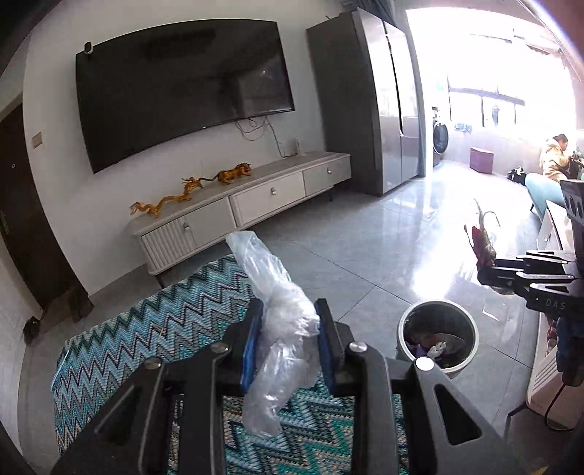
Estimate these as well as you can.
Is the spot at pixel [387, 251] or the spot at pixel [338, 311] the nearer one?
The spot at pixel [338, 311] is the nearer one.
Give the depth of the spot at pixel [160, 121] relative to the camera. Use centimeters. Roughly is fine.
About 108 cm from the camera.
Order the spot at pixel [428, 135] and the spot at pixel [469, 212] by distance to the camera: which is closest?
The nearer one is the spot at pixel [469, 212].
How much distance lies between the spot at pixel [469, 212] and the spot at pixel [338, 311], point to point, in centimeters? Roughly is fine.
Roughly 157 cm in a straight line.
